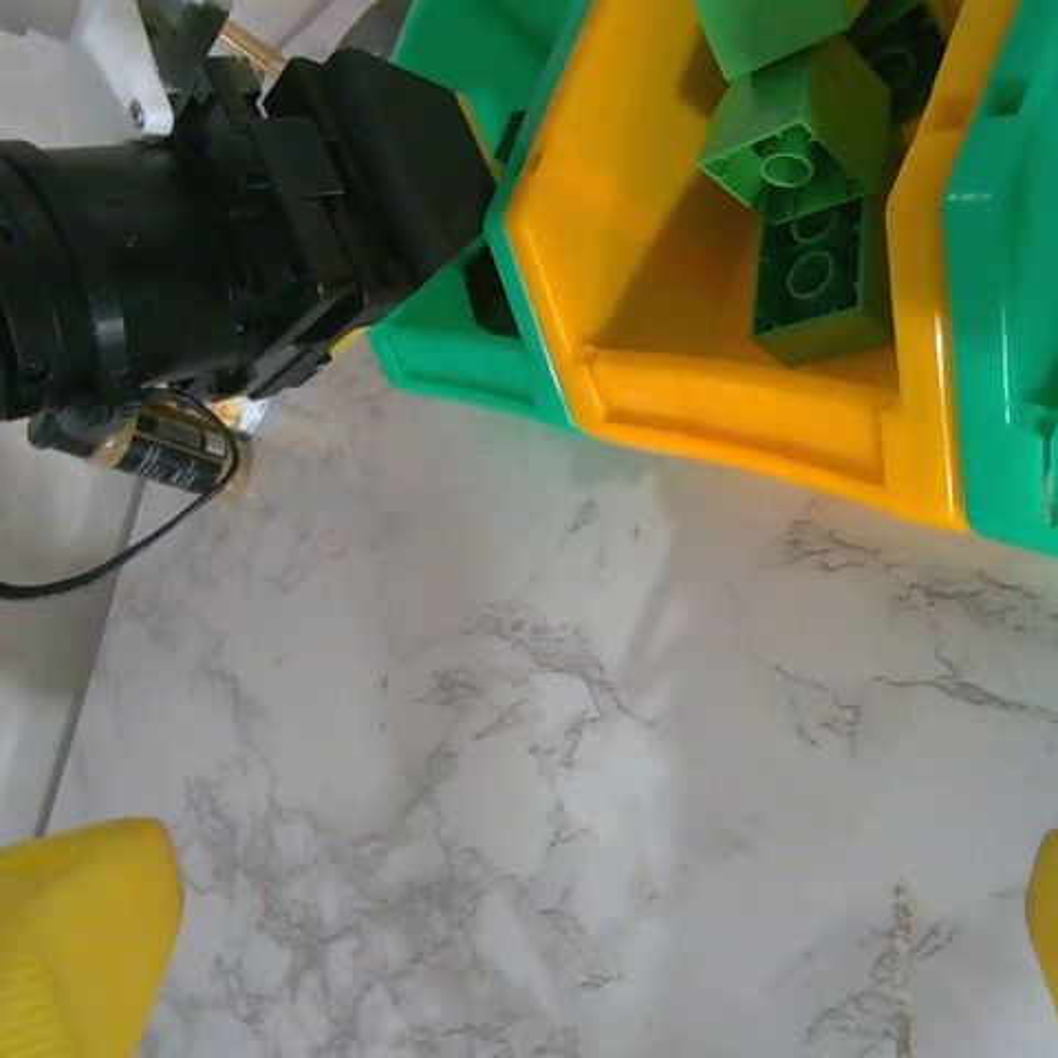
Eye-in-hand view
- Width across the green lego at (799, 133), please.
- 4.4 cm
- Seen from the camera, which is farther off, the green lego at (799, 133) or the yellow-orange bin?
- the yellow-orange bin
